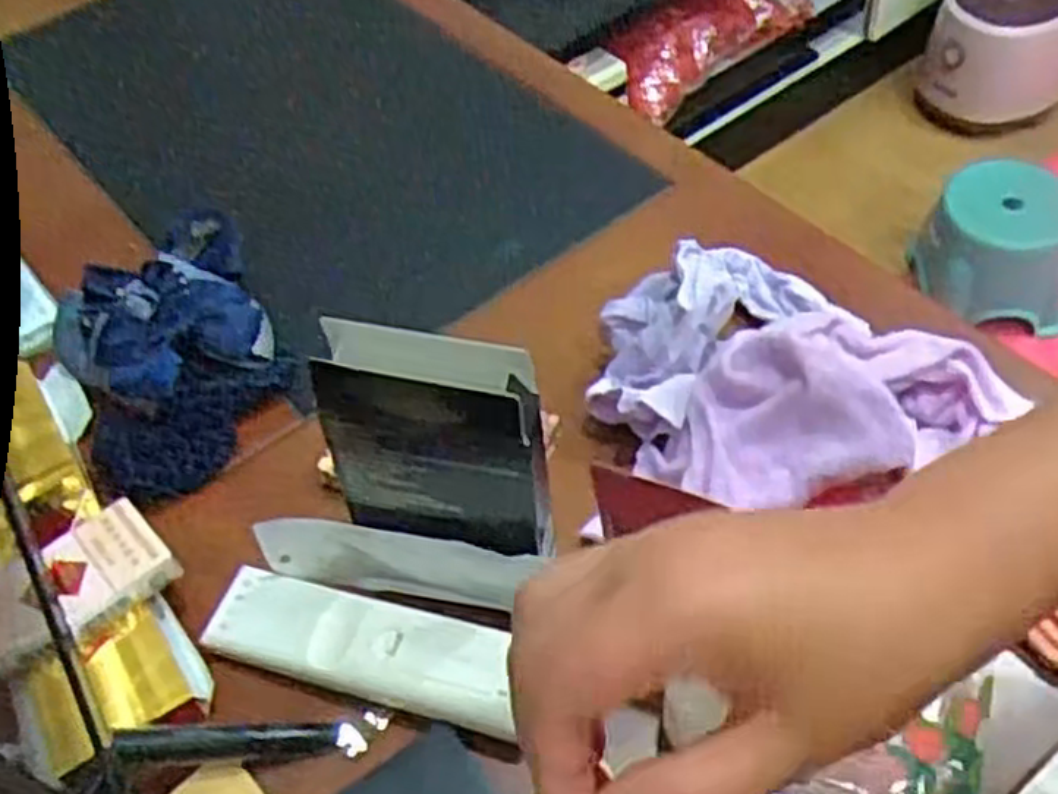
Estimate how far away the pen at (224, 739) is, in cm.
50.0
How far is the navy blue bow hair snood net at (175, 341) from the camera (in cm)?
65.2
